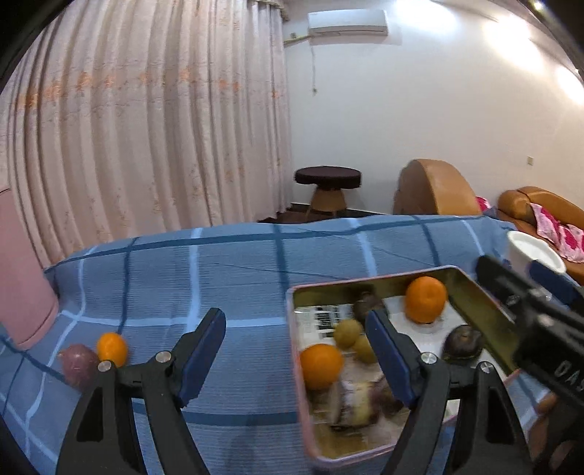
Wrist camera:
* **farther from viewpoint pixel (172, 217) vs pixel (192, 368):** Pixel (172, 217).
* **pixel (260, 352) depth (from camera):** 0.19 m.
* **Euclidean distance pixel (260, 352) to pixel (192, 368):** 0.13 m.
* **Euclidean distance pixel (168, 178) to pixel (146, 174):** 0.16 m.
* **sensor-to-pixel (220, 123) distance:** 1.28 m.
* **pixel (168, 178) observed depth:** 1.04 m.
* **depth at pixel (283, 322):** 0.22 m.
